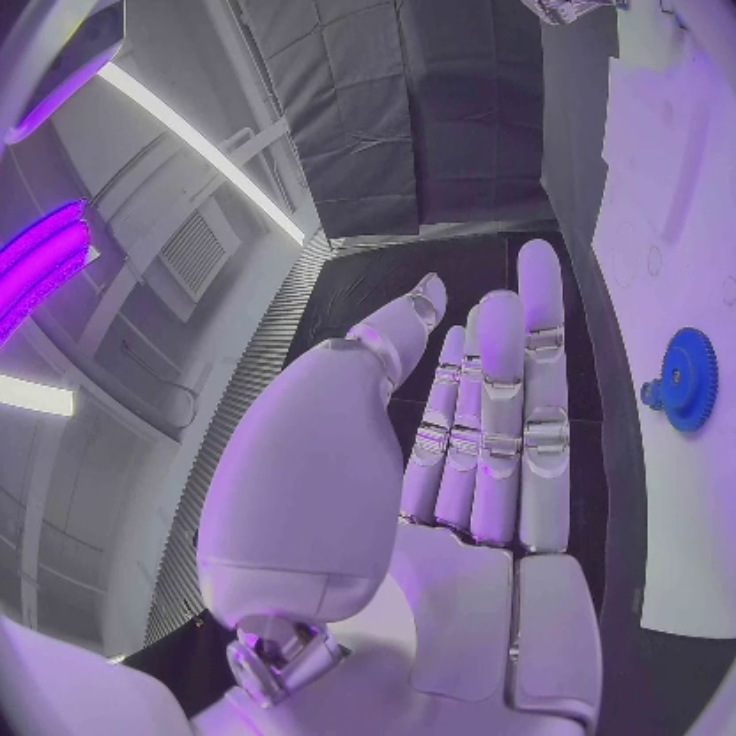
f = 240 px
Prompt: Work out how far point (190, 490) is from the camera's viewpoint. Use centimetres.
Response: It's roughly 137 centimetres from the lens.

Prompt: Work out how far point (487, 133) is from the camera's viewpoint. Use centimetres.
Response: It's roughly 86 centimetres from the lens.

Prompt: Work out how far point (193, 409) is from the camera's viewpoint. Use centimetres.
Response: It's roughly 185 centimetres from the lens.

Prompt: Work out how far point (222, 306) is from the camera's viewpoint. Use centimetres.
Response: It's roughly 218 centimetres from the lens.

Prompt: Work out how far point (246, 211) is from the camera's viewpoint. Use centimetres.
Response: It's roughly 236 centimetres from the lens.

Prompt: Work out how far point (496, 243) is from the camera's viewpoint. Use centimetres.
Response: It's roughly 111 centimetres from the lens.

